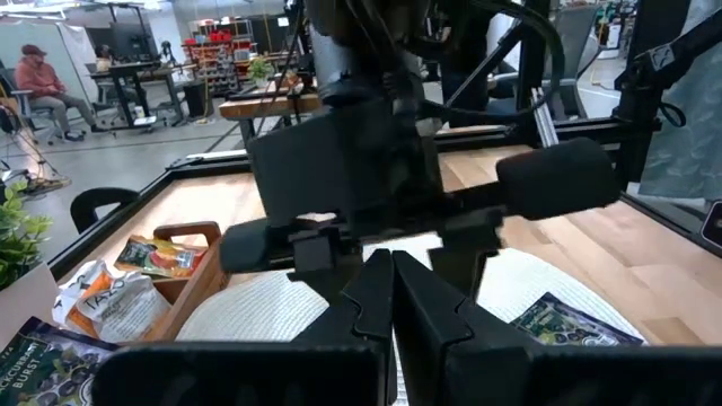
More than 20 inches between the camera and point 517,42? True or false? true
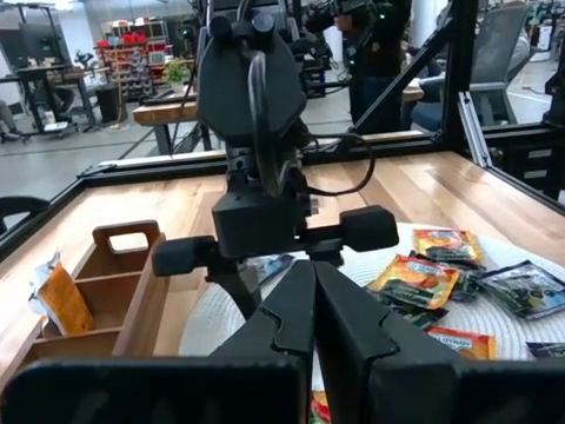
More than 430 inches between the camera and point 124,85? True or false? false
